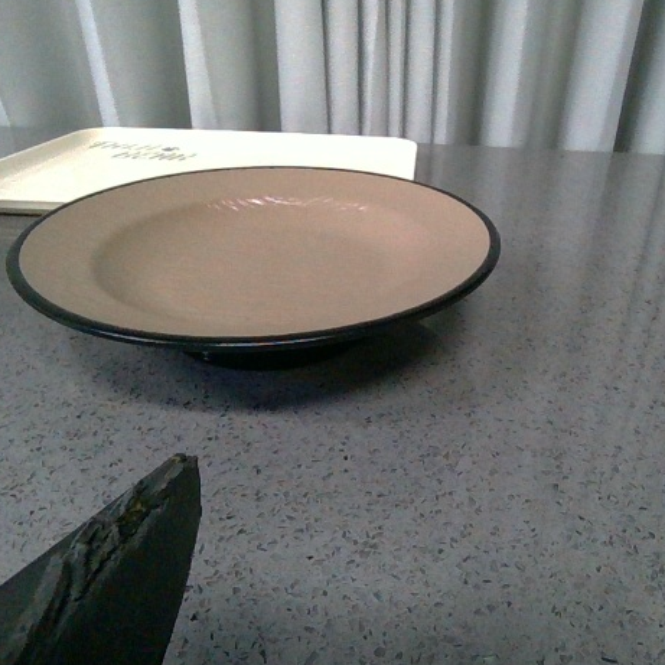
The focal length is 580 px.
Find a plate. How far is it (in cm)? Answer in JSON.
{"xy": [251, 248], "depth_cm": 32.7}
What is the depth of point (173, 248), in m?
0.31
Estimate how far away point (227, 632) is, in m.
0.15
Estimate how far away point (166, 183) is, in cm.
33.9
